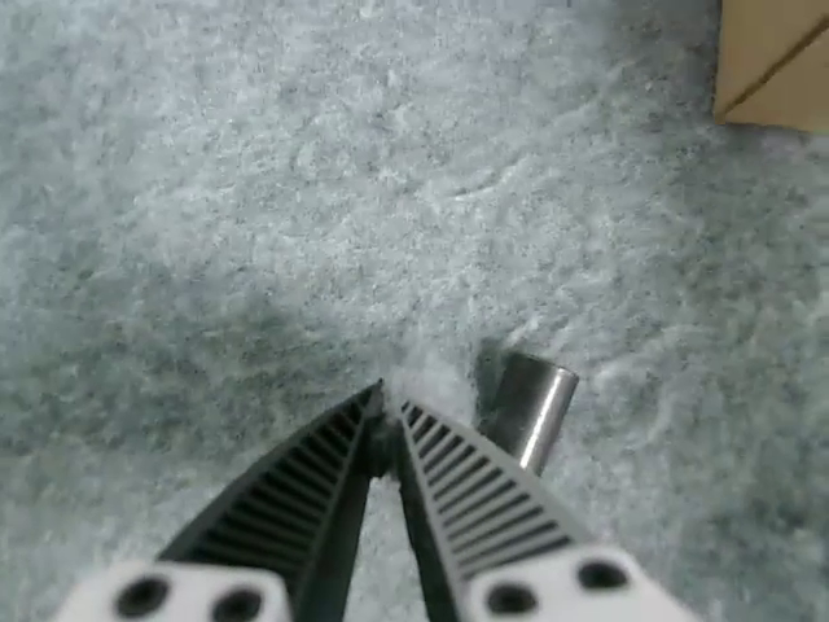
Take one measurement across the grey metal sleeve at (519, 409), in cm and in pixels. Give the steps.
Real size ≈ 1.7 cm
Endpoints: (494, 399), (561, 425)
Size in pixels = √((561 - 494)² + (425 - 399)²) = 72 px
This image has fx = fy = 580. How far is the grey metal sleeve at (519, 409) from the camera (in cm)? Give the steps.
Depth = focal length · real size / size in pixels = 580 · 1.7 / 72 = 13.7 cm
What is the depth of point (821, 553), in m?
0.147
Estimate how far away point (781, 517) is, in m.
0.149
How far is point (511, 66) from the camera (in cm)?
16.6
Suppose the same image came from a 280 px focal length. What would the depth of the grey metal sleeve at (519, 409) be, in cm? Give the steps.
Depth = focal length · real size / size in pixels = 280 · 1.7 / 72 = 6.6 cm
